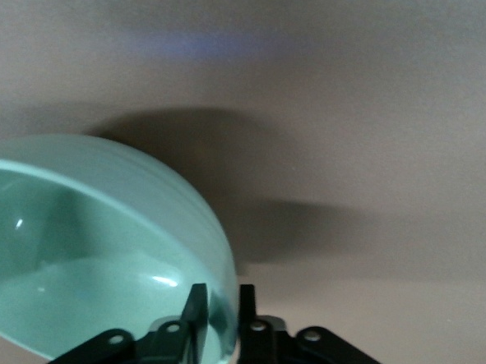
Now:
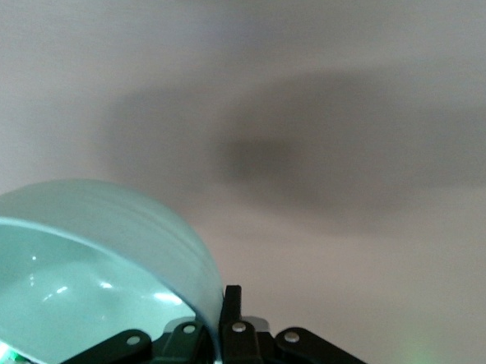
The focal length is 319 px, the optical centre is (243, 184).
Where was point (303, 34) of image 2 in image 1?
out of view
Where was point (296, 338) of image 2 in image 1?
on the gripper
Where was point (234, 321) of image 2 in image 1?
on the gripper
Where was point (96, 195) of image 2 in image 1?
moved
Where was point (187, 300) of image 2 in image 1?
moved
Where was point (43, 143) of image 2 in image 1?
out of view
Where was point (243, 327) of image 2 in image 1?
on the gripper
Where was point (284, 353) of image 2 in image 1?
on the gripper
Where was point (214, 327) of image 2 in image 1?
on the gripper
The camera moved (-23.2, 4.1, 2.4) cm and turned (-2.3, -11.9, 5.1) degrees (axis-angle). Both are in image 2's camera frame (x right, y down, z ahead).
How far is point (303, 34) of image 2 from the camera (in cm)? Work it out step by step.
Match in image 1: out of view, so can't triangulate
Estimated depth ≈ 18.2 cm
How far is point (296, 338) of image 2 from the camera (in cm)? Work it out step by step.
Match in image 1: it moves with the camera, so can't triangulate
Estimated depth ≈ 10.7 cm
